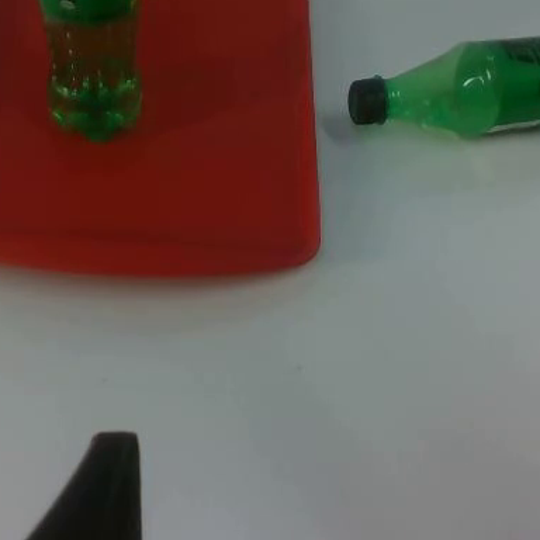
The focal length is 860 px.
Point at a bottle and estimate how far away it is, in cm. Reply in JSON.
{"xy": [488, 86], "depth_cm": 54.2}
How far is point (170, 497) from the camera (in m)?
0.414
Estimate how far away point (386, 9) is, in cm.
68.1
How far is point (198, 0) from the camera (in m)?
0.673
